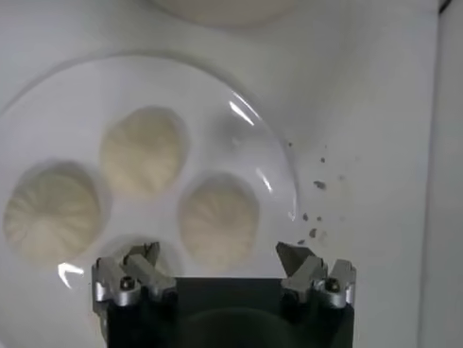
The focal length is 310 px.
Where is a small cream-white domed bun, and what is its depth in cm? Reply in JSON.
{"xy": [143, 145], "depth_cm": 32.0}
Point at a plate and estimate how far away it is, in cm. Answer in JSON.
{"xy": [32, 300], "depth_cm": 28.8}
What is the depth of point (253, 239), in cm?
33.5
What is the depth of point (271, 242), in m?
0.337
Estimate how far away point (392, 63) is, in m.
0.392
